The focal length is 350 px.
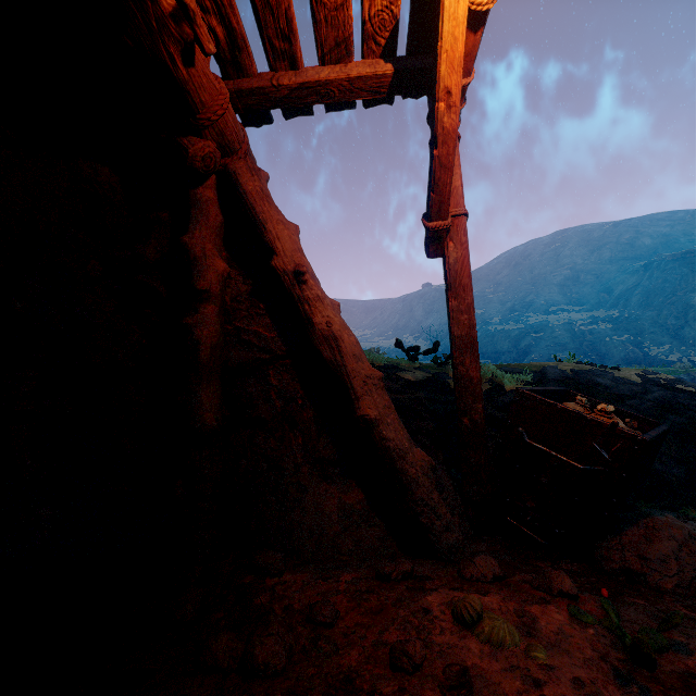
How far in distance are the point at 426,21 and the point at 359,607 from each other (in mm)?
4490

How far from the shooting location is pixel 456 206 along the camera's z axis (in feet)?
11.8

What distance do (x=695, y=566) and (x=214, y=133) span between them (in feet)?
17.1

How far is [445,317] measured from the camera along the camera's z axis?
7381 cm

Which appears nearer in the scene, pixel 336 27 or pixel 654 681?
pixel 654 681

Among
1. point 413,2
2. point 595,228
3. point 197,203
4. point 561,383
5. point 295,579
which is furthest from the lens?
point 595,228

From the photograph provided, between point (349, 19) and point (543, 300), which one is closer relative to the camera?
point (349, 19)

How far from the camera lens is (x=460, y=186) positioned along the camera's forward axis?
11.8ft

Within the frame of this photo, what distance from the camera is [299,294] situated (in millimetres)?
3291

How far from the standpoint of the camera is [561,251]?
76500 mm

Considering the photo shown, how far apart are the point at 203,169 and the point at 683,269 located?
65.2 meters

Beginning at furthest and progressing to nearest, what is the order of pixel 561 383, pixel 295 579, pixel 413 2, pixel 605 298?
pixel 605 298
pixel 561 383
pixel 413 2
pixel 295 579

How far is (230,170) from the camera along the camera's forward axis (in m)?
3.56

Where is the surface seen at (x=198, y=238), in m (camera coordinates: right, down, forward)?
(-1.50, -1.10, 3.49)

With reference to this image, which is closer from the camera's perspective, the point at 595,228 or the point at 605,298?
the point at 605,298

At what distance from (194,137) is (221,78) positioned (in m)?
0.68

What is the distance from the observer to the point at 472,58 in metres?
2.95

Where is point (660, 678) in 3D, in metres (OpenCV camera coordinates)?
(1.47, 1.55, 1.64)

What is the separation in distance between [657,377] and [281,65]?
8.40m

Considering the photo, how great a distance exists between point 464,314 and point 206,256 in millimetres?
2649

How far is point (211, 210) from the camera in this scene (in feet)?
11.8

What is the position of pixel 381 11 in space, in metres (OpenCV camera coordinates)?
(0.27, -2.77, 2.86)

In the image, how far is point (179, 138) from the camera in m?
3.18
